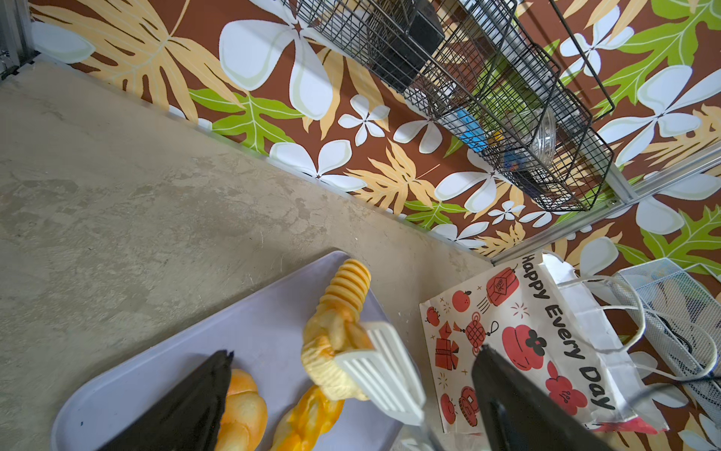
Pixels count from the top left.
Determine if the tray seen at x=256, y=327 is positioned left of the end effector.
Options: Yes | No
Yes
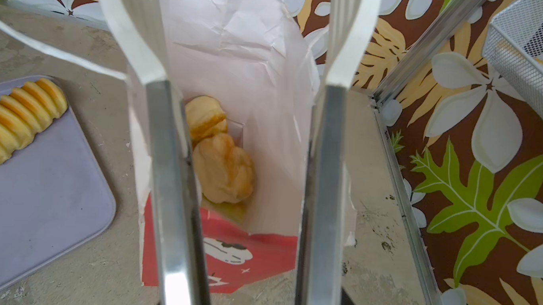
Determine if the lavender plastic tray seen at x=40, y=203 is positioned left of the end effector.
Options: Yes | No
Yes
